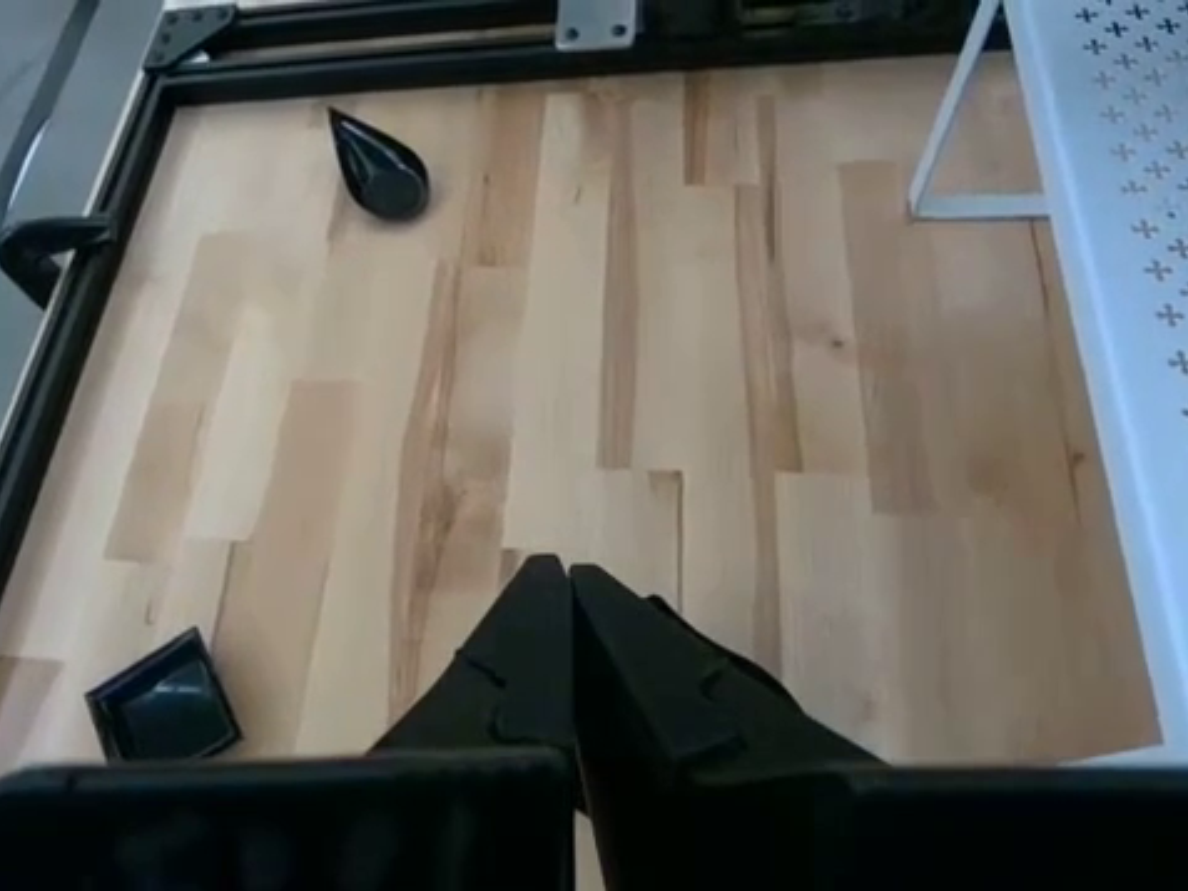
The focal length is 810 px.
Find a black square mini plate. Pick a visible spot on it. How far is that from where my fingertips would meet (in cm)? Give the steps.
Where the fingertips would meet: at (577, 596), depth ≈ 11.0 cm
Black square mini plate: at (160, 708), depth ≈ 38.3 cm
Forward = object depth − fingertip depth = 38.3 − 11.0 = 27.3 cm
Right of the fingertips ≈ -17.3 cm
Down from the fingertips ≈ 10.2 cm
Distance = √(forward² + right² + down²) = √(27.3² + (-17.3)² + 10.2²) = 33.9 cm
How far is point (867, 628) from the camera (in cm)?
35.7
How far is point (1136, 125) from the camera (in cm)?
26.3
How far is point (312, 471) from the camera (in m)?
0.436
